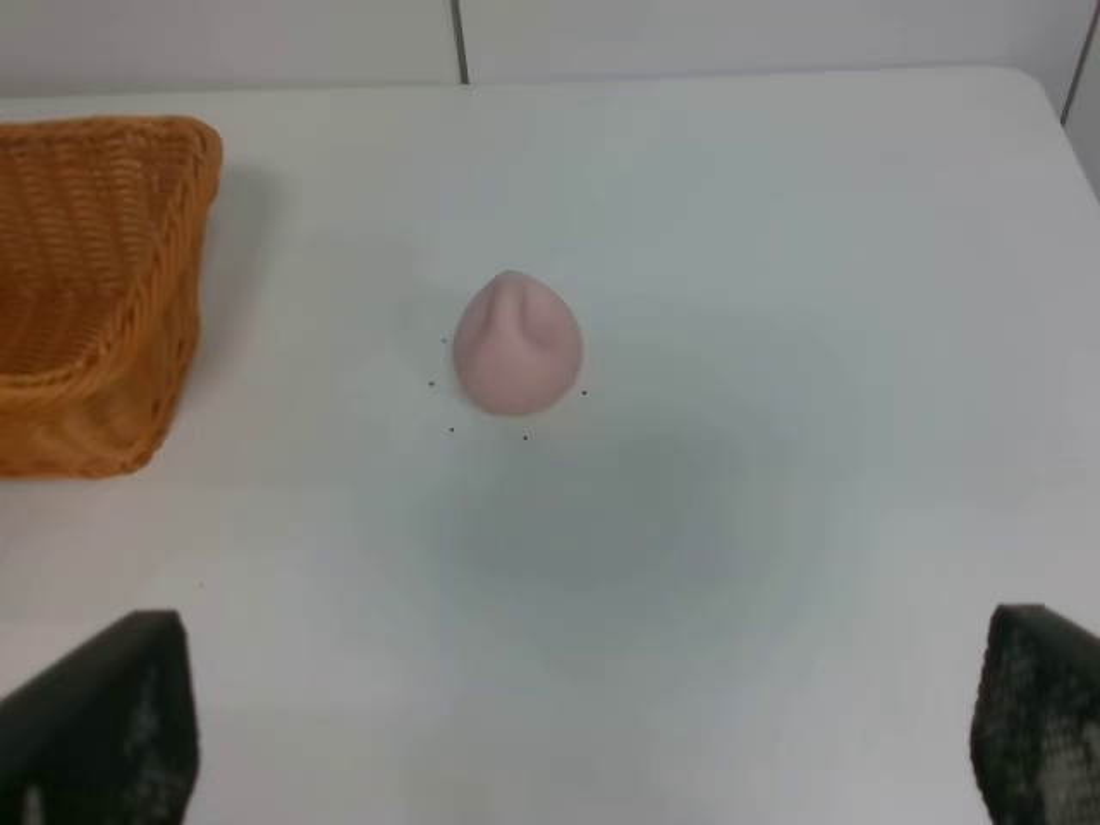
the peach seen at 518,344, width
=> 6.6 cm
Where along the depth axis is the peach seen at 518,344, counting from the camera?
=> 48.2 cm
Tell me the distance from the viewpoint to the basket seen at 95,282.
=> 57.3 cm
